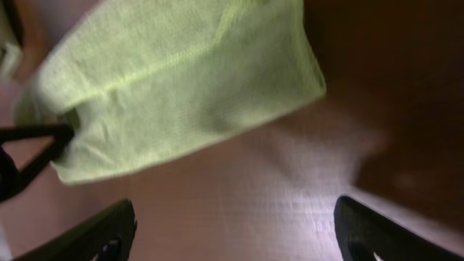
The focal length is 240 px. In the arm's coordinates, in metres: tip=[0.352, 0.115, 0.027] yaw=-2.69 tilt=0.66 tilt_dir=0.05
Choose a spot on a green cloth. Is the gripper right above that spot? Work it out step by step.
Green cloth: pixel (172, 72)
Going straight down, the gripper lands at: (273, 183)
Error right in the picture ≈ -0.062 m
Error up in the picture ≈ 0.059 m
Picture right, in the arm's axes = (cos(yaw), sin(yaw)) = (cos(-2.69), sin(-2.69)) = (-0.900, -0.436)
Picture up, in the arm's axes = (-sin(yaw), cos(yaw)) = (0.436, -0.900)
Move = error right × picture right + error up × picture up = -0.062 × (-0.900, -0.436) + 0.059 × (0.436, -0.900) = (0.082, -0.026) m
New position = tip + move = (0.352, 0.115) + (0.082, -0.026) = (0.434, 0.089) m
Length of the move = √(0.082² + (-0.026)²) = 0.086 m
Lined up (within 0.02 m)? 0.086 ≥ 0.02, so no
